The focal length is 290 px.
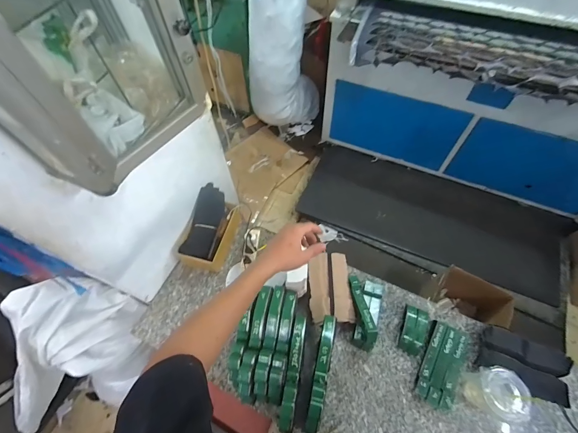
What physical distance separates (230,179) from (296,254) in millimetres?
834

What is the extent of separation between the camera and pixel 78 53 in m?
0.432

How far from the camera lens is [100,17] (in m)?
0.547

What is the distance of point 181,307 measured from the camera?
3.486 ft

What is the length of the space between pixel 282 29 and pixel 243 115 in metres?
0.873

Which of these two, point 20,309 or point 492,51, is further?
point 492,51

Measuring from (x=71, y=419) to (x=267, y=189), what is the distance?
72.45 inches

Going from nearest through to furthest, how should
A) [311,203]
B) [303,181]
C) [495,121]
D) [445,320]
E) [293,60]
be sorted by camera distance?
[445,320]
[495,121]
[293,60]
[303,181]
[311,203]

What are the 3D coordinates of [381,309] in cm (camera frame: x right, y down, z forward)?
(32.2, 32.5, 101.5)

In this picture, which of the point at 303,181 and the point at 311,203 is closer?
the point at 303,181

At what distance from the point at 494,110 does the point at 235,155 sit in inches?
67.34

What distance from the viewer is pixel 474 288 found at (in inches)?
56.85

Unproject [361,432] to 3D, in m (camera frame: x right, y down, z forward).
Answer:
(0.215, 0.641, 0.862)

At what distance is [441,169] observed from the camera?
2.063 metres

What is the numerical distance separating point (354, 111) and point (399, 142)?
395mm

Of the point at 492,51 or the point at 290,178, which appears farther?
the point at 290,178

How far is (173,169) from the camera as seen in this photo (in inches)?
37.50

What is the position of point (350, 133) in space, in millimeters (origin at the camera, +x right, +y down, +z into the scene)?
(477, -649, 2263)

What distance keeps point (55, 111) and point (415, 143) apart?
2.083 m

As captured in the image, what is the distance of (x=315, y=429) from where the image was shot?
75.0 centimetres

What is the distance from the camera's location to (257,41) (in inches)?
72.63

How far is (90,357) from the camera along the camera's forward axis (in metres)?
1.125

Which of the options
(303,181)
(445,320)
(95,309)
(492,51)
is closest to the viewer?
(445,320)
